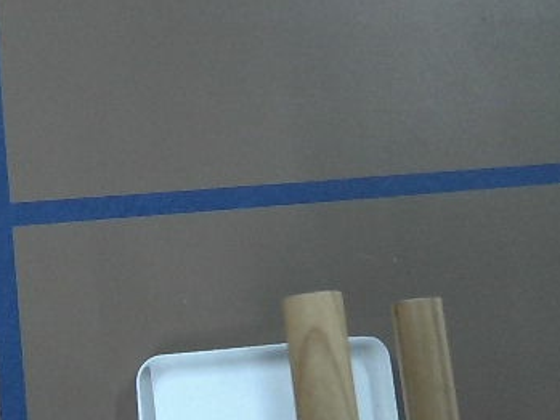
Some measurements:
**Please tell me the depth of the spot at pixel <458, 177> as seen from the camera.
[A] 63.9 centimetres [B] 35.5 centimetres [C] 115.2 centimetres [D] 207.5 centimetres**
B

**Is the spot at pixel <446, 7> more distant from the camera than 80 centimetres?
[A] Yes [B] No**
B

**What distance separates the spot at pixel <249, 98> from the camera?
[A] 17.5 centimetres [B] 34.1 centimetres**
B

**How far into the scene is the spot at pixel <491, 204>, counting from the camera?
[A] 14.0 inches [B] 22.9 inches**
A

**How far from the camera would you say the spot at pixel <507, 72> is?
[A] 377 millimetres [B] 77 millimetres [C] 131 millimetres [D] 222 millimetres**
A

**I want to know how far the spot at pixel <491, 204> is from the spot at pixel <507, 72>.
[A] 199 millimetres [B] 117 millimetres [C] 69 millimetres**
C

